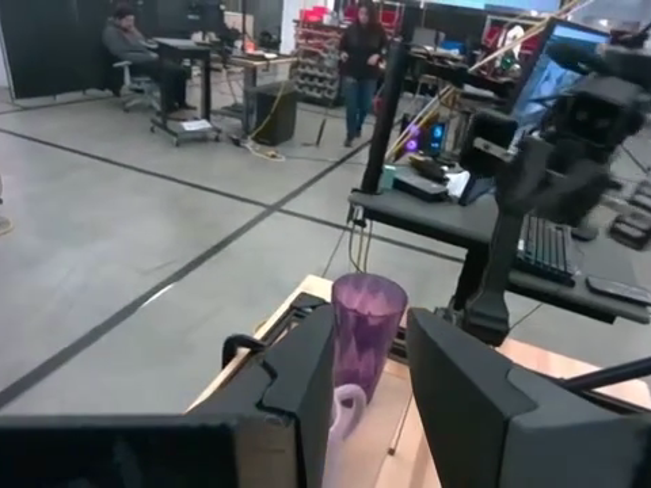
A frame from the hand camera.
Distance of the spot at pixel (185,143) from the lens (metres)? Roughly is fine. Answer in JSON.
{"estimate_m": 4.4}
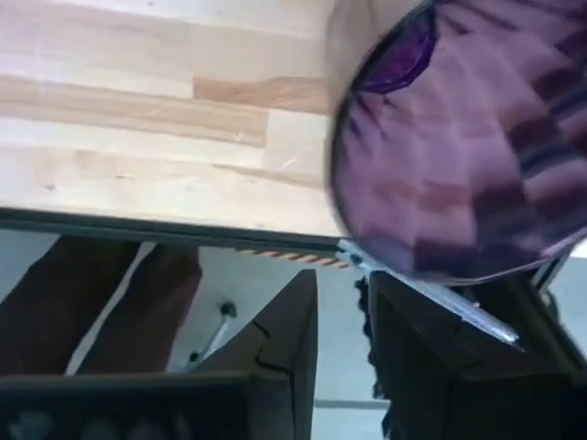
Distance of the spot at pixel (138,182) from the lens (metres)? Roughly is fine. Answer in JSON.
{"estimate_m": 0.3}
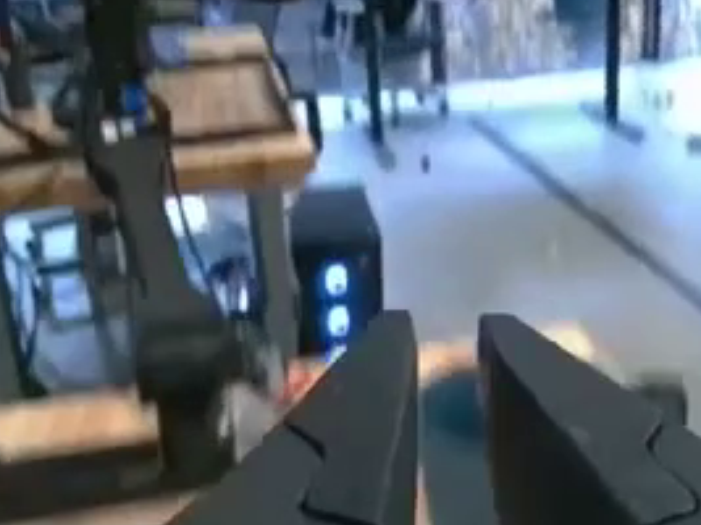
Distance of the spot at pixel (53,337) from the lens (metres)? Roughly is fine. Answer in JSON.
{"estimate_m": 2.5}
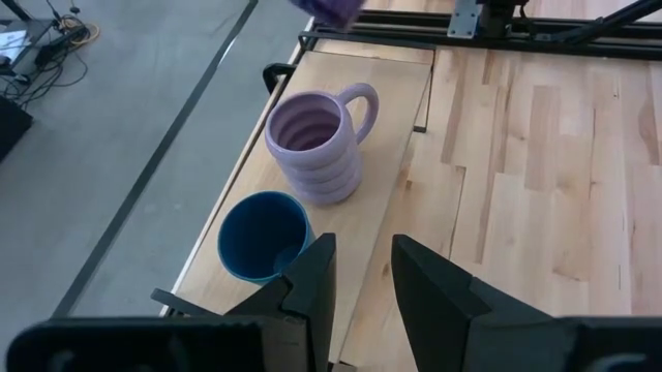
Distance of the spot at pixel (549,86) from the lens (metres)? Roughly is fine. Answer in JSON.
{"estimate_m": 0.6}
